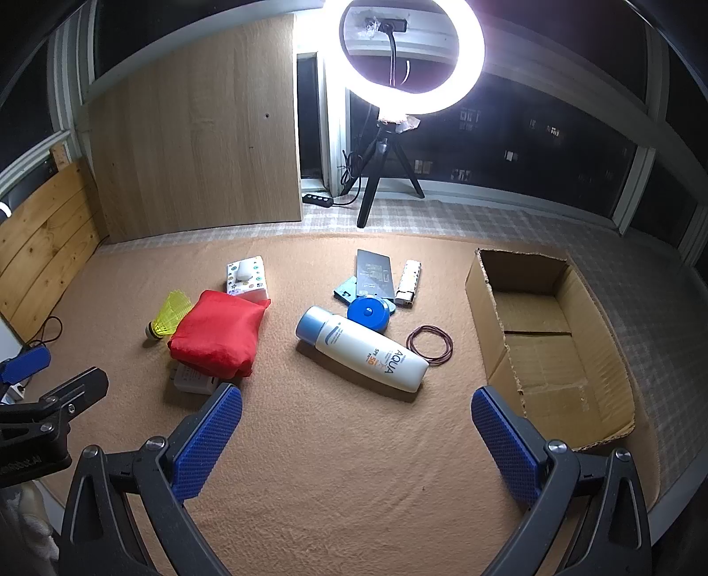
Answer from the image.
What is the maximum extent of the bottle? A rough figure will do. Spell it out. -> fourteen centimetres
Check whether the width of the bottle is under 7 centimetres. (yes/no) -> yes
